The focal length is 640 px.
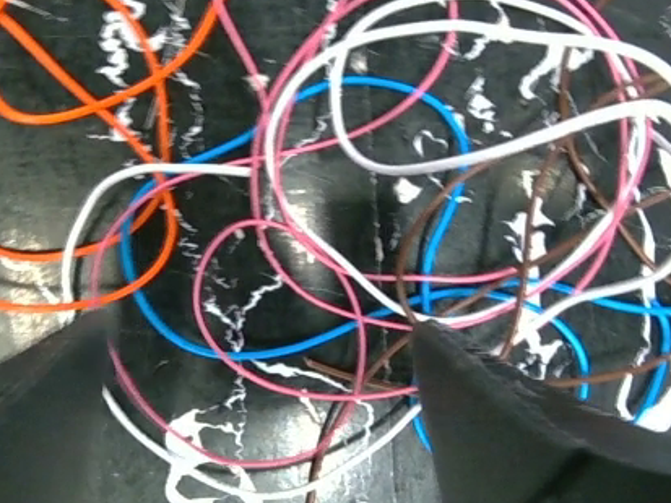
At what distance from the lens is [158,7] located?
0.16m

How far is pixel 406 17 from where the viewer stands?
0.17 meters

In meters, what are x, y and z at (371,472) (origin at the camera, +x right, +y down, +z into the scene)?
(0.010, 0.063, 0.181)

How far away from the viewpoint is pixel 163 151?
160 mm

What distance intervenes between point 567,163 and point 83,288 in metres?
0.14

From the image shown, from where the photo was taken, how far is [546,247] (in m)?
0.18

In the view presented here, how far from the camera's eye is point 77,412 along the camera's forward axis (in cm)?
12.0

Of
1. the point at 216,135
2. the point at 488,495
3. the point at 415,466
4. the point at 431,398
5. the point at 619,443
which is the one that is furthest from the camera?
the point at 415,466

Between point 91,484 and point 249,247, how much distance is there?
0.08 m

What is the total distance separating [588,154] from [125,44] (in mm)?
128

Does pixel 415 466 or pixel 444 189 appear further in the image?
pixel 415 466

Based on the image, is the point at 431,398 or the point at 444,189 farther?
the point at 444,189

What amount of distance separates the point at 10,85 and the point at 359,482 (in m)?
0.14

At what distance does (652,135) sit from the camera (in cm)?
17.6

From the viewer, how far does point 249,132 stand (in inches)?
6.42

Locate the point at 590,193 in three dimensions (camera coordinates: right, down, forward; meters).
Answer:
(0.070, -0.016, 0.182)

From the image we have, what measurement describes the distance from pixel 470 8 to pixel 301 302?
3.54 inches

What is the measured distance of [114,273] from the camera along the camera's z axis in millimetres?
162

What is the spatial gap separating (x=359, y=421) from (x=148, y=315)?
0.07 metres

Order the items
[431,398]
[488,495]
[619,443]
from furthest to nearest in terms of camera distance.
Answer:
[431,398]
[488,495]
[619,443]

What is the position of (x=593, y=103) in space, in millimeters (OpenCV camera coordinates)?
(68, -40, 176)

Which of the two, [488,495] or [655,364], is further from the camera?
[655,364]

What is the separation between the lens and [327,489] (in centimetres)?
18.0
